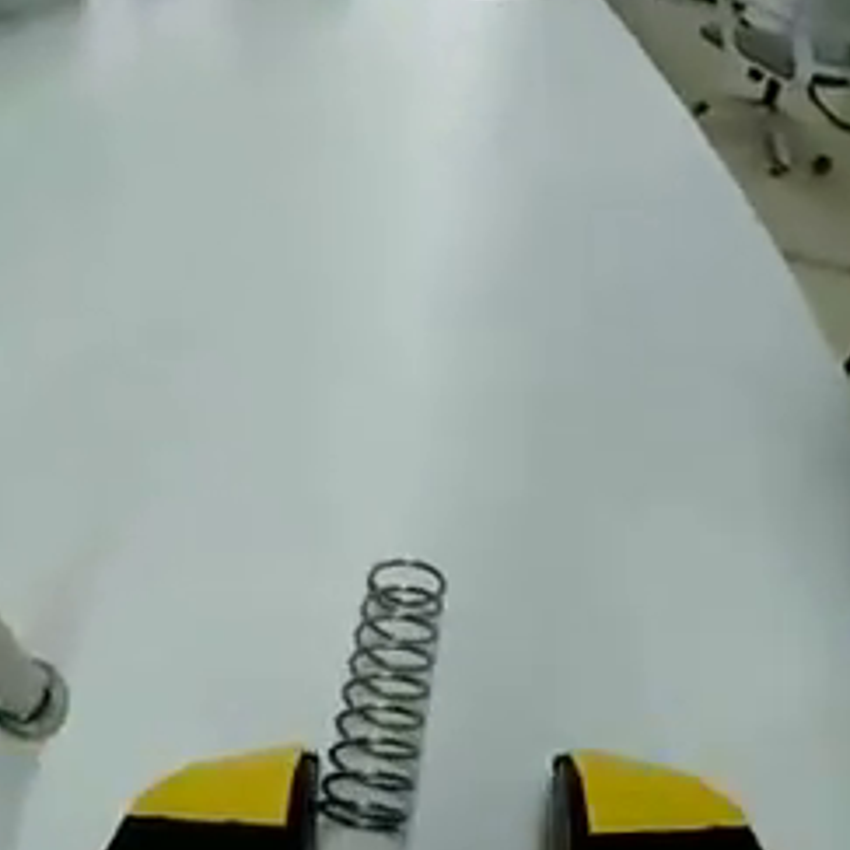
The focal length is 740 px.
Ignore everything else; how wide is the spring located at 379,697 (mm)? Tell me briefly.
Somewhere near 17 mm.
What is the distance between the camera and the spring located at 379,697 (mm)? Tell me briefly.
That's 133 mm.
